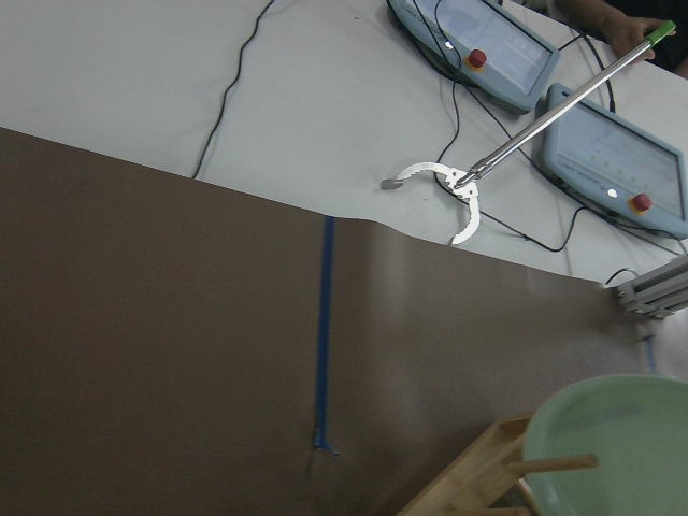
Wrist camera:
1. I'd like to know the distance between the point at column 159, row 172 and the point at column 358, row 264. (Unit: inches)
8.3
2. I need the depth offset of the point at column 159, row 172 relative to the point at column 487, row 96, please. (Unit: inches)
-14.1
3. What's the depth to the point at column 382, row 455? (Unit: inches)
16.9
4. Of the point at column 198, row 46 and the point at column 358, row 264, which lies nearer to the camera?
point at column 358, row 264
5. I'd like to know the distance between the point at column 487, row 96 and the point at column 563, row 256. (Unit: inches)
11.7
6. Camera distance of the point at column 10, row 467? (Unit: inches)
13.5
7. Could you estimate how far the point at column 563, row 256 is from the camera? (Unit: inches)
28.8
